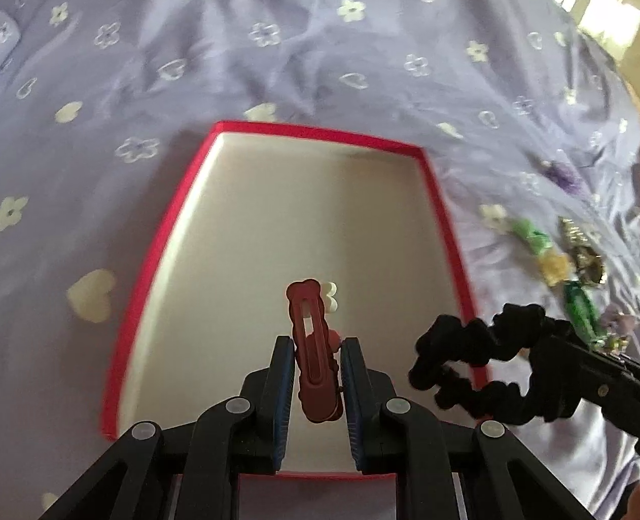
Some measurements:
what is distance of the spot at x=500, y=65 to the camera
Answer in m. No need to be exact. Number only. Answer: 0.43
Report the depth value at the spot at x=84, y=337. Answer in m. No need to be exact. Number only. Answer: 0.15
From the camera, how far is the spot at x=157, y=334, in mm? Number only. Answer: 174
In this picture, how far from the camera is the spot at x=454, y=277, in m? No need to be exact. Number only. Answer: 0.22
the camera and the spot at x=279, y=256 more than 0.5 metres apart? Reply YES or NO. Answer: NO.
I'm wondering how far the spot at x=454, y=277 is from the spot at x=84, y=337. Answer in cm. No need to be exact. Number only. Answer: 26
